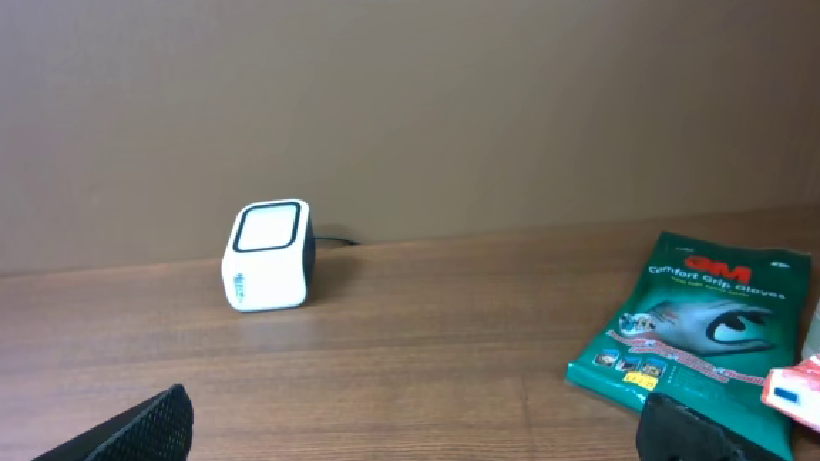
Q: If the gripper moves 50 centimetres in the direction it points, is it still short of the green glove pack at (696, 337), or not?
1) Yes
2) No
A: 2
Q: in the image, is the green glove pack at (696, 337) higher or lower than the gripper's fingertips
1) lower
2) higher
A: 2
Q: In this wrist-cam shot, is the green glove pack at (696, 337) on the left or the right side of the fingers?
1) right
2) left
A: 1
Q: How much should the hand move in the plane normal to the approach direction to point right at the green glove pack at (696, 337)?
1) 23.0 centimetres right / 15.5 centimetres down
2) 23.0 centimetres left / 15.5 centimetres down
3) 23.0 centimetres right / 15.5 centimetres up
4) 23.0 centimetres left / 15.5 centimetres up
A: 1
